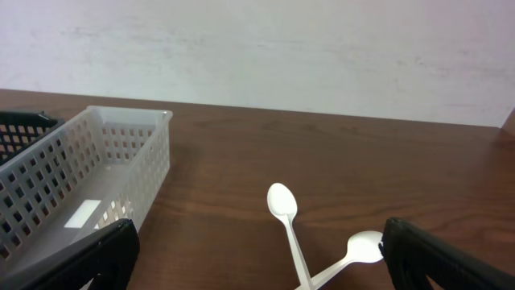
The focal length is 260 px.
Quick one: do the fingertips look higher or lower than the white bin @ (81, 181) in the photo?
Lower

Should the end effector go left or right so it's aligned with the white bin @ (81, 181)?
Left

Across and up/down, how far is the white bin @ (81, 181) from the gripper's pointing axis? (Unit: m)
Left 0.237 metres; down 0.121 metres

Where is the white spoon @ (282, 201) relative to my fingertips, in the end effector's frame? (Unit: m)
Right 0.035 metres; down 0.147 metres; forward 0.218 metres

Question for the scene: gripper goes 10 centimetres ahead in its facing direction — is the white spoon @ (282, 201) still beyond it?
Yes

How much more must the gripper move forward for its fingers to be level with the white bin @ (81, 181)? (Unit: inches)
8.9 inches

